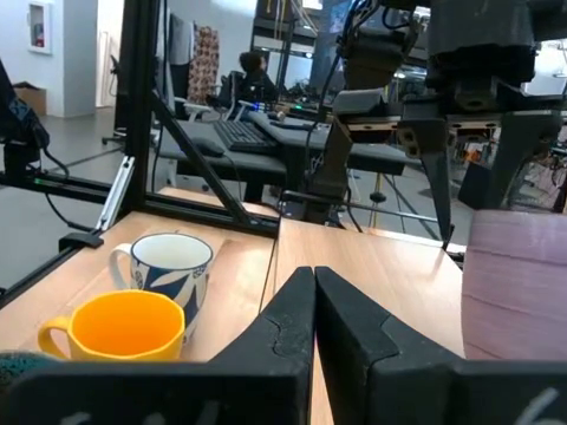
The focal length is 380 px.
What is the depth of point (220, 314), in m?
0.505
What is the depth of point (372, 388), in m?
0.060
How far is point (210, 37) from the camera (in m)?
4.249
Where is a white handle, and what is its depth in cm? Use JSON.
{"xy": [124, 248], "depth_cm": 42.0}
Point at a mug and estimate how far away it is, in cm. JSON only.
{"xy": [124, 328], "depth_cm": 35.3}
